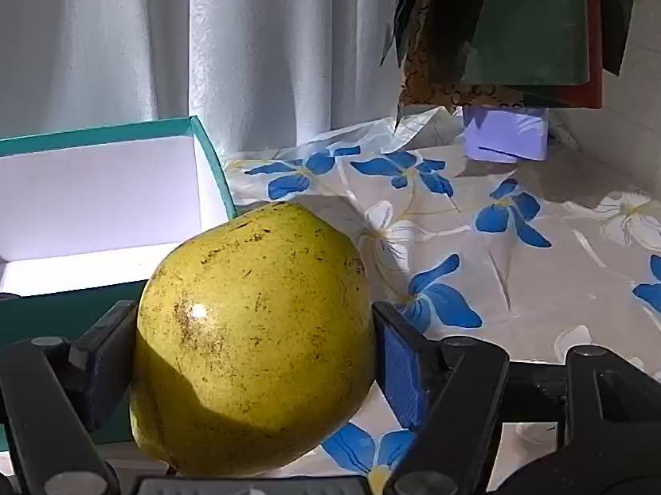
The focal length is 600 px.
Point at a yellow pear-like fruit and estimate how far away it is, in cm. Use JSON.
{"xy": [256, 345], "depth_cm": 10.5}
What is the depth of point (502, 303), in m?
0.39
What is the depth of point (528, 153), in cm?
43.0
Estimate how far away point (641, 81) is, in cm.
48.5
